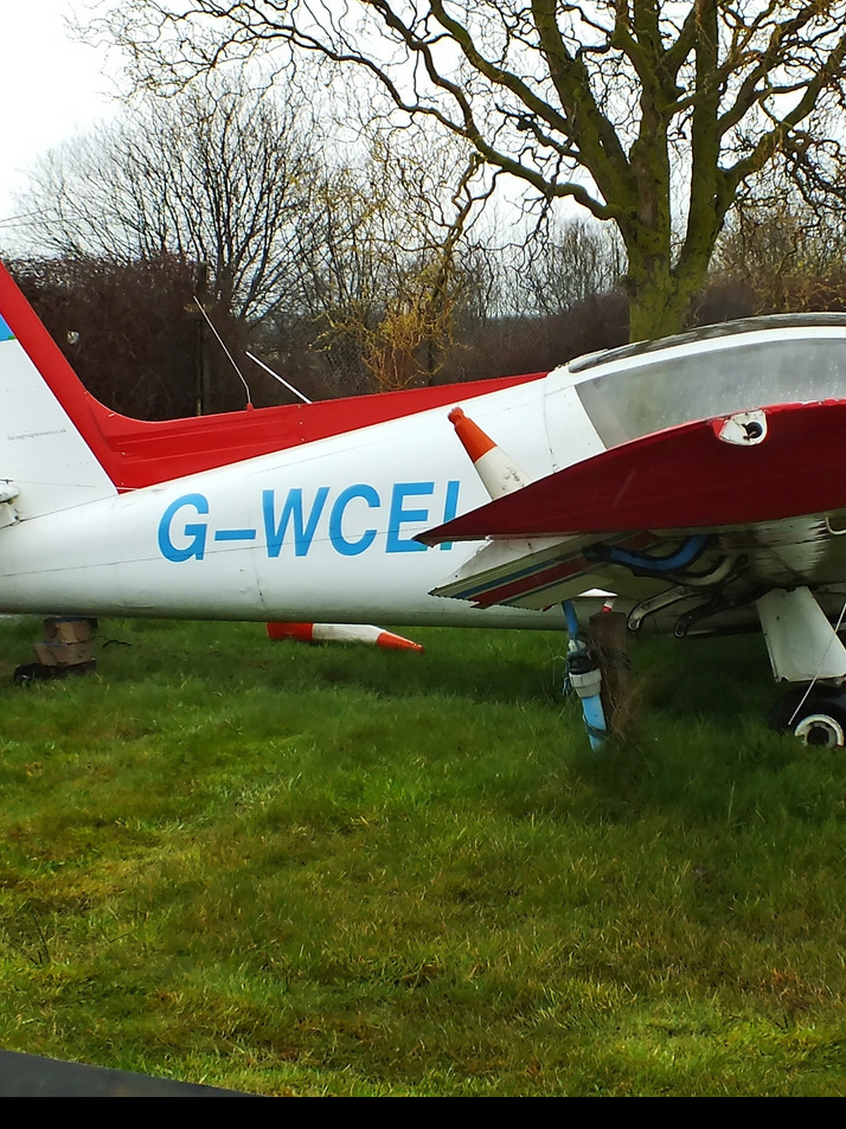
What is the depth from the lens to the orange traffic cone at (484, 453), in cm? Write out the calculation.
Edges: (448, 414), (522, 487)
Actual span parallel to the image plane ≈ 36.5 cm
Span in pixels = √((522 − 448)² + (487 − 414)²) = 104 px
Focal length ≈ 1280 px
Depth = focal length × actual span ÷ span in pixels = 1280 × 36.5 ÷ 104 = 449.2 cm
